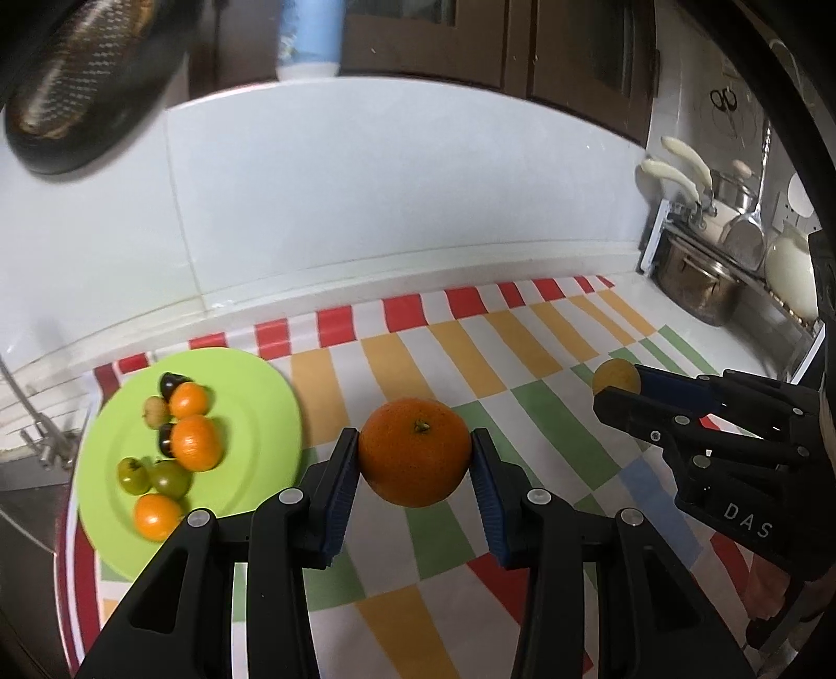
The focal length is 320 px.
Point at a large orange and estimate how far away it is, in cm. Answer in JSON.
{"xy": [415, 452], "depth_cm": 9.3}
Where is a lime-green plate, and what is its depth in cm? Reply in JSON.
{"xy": [260, 408], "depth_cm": 22.8}
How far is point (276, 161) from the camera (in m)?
0.219
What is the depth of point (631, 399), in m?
0.121
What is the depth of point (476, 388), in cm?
27.3
